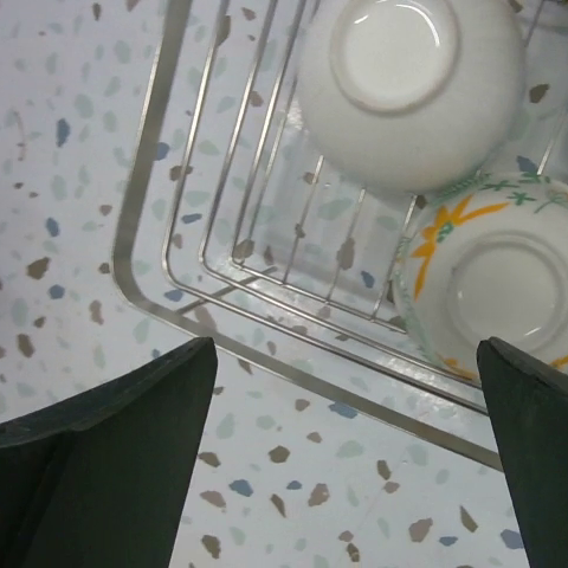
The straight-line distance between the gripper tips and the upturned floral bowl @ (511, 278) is 9.6 cm.
